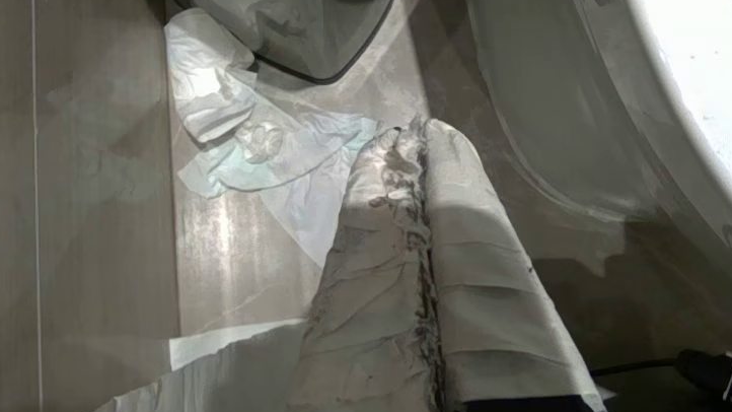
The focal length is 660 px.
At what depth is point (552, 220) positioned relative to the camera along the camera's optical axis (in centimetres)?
64.8

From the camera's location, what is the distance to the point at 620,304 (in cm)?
63.0

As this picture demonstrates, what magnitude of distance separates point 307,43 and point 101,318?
0.934 ft

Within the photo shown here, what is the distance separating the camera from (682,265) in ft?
2.082

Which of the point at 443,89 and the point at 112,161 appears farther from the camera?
the point at 443,89

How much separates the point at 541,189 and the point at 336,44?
24.7 centimetres

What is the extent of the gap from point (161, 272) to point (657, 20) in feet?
1.511

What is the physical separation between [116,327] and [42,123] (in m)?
0.162

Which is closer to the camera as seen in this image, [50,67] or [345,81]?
[50,67]

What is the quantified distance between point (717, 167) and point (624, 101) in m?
0.056

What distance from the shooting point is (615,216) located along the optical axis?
0.643 meters

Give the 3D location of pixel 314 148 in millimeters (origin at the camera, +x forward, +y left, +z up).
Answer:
(651, 50, 57)

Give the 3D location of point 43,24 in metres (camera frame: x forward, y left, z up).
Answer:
(0.419, 0.209, 0.118)

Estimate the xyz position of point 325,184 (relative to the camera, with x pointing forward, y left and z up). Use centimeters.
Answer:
(64.8, 3.9, 2.2)

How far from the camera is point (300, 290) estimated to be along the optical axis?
63.5 centimetres

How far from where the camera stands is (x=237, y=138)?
0.651 m

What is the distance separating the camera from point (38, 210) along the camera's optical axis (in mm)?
383

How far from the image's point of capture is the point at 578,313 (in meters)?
0.630

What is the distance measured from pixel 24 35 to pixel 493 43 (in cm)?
41.6

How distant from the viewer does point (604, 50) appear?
309mm

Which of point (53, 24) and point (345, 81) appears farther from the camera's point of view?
point (345, 81)
